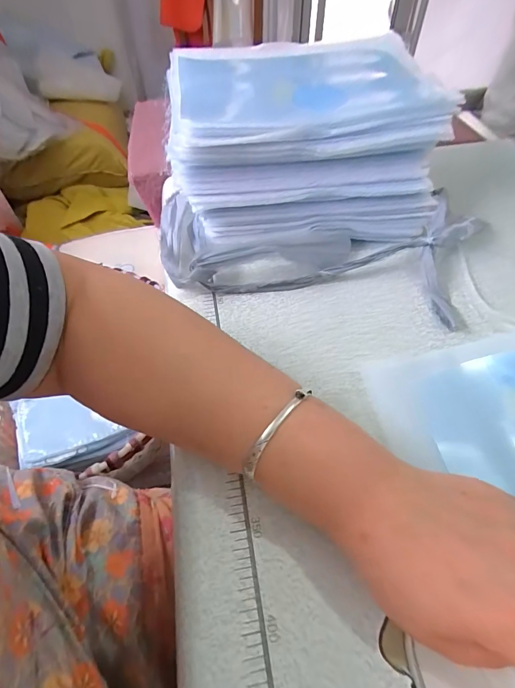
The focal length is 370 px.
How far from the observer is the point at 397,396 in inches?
11.07

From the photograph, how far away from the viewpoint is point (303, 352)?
12.18 inches

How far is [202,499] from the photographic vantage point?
238mm

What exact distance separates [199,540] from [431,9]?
2.744 meters

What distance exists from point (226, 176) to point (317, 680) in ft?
1.180

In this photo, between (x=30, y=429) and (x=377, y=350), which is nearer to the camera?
(x=377, y=350)

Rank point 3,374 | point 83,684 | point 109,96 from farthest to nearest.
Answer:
point 109,96 → point 83,684 → point 3,374

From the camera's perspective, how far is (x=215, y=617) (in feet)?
0.655

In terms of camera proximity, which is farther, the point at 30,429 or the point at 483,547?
the point at 30,429

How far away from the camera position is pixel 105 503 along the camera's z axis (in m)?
0.385

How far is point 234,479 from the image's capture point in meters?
0.245

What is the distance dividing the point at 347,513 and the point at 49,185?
1.723 metres

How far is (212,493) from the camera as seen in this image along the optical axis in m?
0.241

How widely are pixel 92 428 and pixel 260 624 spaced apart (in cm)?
47.7

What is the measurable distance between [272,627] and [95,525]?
0.766 ft

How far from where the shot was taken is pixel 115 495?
39.8cm

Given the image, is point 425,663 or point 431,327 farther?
point 431,327

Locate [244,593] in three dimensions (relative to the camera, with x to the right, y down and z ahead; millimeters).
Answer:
(-7, 140, 206)

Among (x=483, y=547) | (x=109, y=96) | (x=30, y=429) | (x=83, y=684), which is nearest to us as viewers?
(x=483, y=547)

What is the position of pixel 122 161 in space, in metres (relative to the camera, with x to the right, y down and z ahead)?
(-0.551, -0.744, 1.496)

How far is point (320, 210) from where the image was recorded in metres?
0.363

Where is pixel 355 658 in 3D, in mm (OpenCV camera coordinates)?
(50, 161, 188)

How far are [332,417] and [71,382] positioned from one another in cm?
16.3
